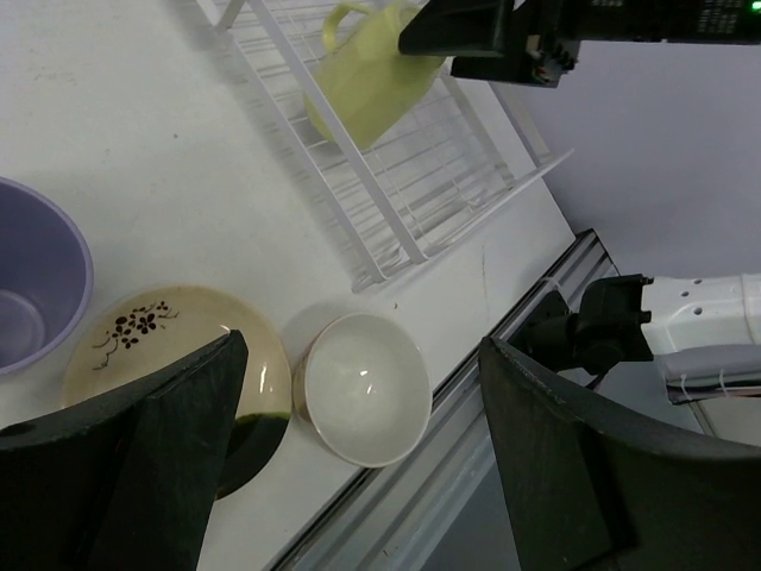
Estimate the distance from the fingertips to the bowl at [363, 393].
0.28 meters
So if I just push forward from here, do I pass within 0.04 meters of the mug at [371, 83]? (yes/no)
no
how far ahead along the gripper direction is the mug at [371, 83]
0.28 meters
